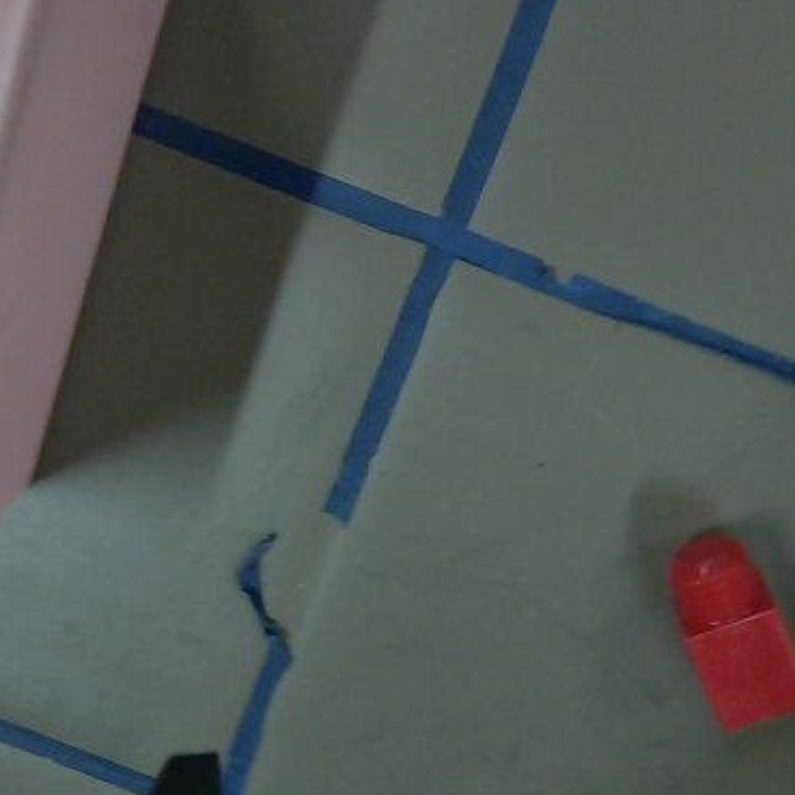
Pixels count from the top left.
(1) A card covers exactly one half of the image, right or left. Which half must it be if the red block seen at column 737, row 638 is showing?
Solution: Left
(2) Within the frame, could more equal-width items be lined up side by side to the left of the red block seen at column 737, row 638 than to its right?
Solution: Yes
